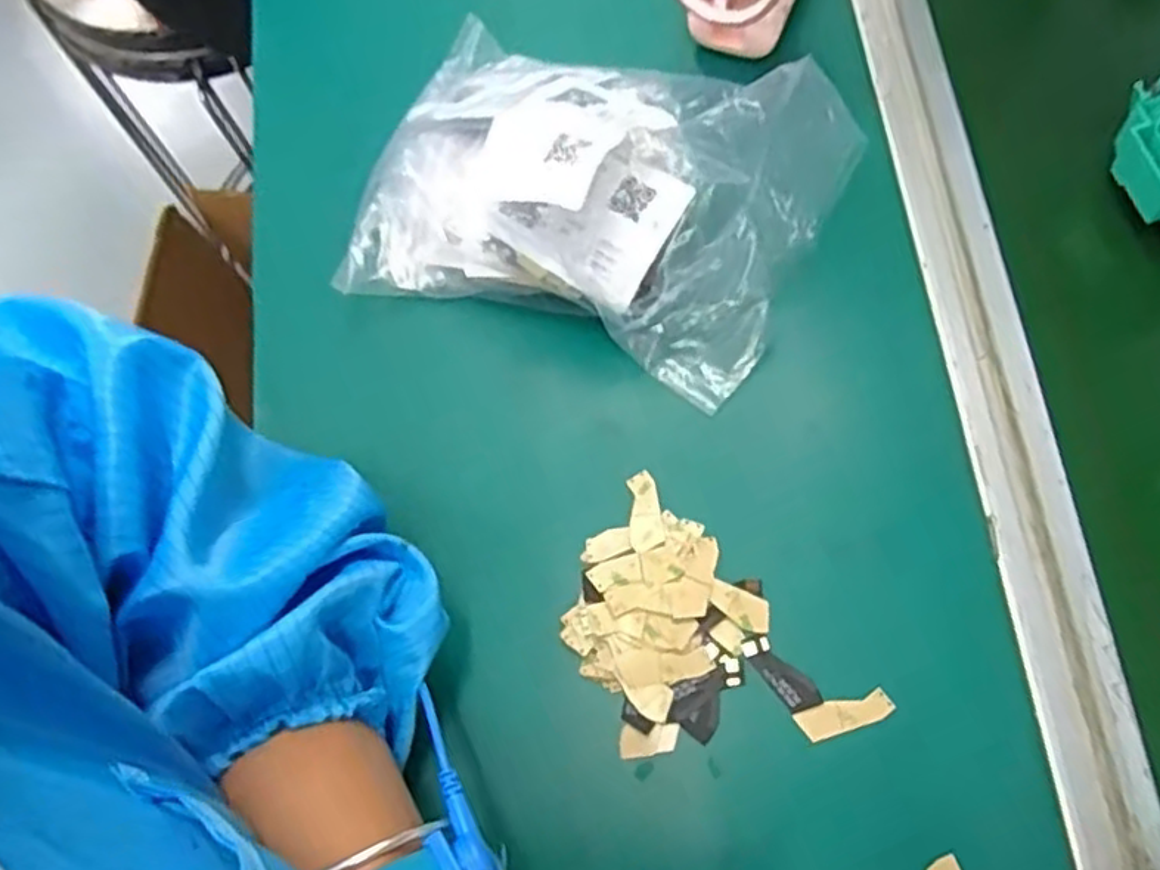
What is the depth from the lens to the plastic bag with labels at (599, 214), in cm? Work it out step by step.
Opposite edges: (405, 112), (810, 245)
True size parallel to the image plane: about 18.1 cm
Apparent size = sqrt((810 - 405)^2 + (245 - 112)^2) = 426 px
Focal length: about 880 px
Distance = focal length * true size / apparent size = 880 * 18.1 / 426 = 37.4 cm
